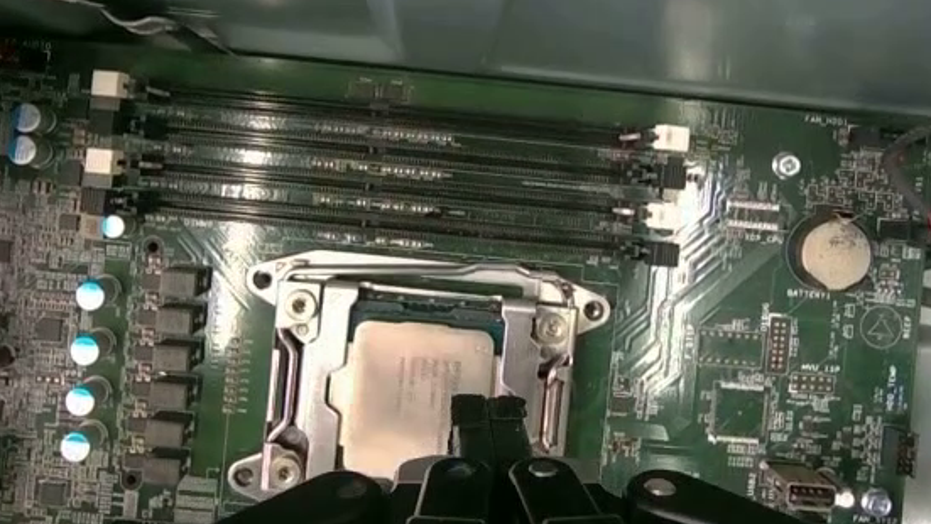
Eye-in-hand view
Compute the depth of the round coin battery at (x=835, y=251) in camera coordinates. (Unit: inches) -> 7.3 inches
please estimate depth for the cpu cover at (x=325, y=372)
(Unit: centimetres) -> 18.2 centimetres
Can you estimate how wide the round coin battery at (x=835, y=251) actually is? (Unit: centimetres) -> 2.0 centimetres
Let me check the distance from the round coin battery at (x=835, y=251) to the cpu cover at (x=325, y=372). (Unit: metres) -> 0.146 metres
